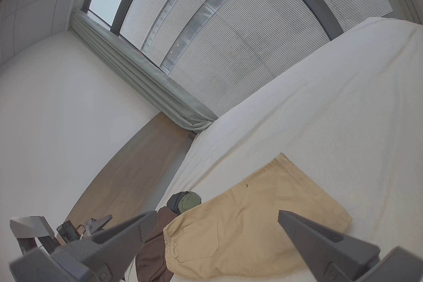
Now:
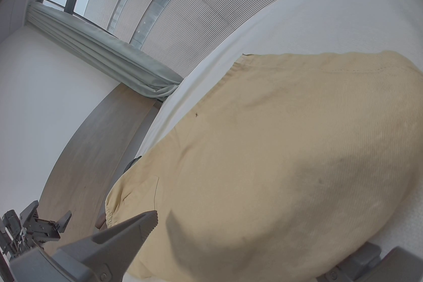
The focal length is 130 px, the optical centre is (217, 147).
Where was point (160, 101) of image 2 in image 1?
[194, 132]
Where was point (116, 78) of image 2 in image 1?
[157, 107]
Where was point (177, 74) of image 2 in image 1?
[211, 112]
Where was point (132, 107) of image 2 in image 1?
[169, 135]
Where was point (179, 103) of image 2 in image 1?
[223, 156]
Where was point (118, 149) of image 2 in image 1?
[154, 173]
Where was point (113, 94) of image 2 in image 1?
[153, 121]
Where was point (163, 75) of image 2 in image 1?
[200, 112]
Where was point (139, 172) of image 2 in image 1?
[201, 212]
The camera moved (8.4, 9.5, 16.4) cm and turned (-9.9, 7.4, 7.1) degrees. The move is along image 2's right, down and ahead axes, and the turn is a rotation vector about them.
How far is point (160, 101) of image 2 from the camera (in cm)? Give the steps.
Same point in image 1: (194, 132)
Lens distortion: too large to triangulate
Estimated depth ≈ 118.8 cm
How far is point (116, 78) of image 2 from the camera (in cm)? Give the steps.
Same point in image 1: (157, 107)
Lens distortion: too large to triangulate
Estimated depth ≈ 90.6 cm
